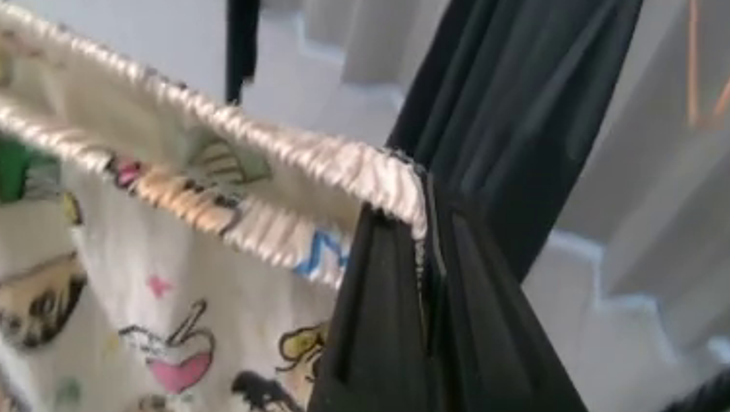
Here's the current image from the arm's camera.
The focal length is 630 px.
Operator: Find out if point <657, 288> is farther than 3 m from the camera
a. Yes
b. No
Robot: b
Operator: Tell me the distance between the camera and point <202, 14>.
a. 7.8 m
b. 1.7 m
c. 2.9 m
d. 4.7 m
Robot: b
Operator: In this photo, does point <123, 28> lie less than 0.85 m from the point the shot was taken from?
a. No
b. Yes
Robot: a
Operator: i need the depth for point <727, 154>
a. 0.5 m
b. 1.1 m
c. 2.2 m
Robot: b
Operator: quick check: point <649, 121> or point <430, 10> closer to cam?
a. point <649, 121>
b. point <430, 10>
Robot: a
Operator: Tell me the distance from the viewpoint to point <146, 39>.
a. 1.6 m
b. 2.4 m
Robot: a
Operator: Let me check the distance from point <657, 288> to point <146, 39>.
a. 0.7 m
b. 0.2 m
c. 1.4 m
d. 0.3 m
Robot: c
Operator: In three-dimensional space, how far apart are point <649, 121> and point <202, 14>?
a. 2.2 m
b. 1.2 m
c. 7.9 m
d. 4.2 m
Robot: b
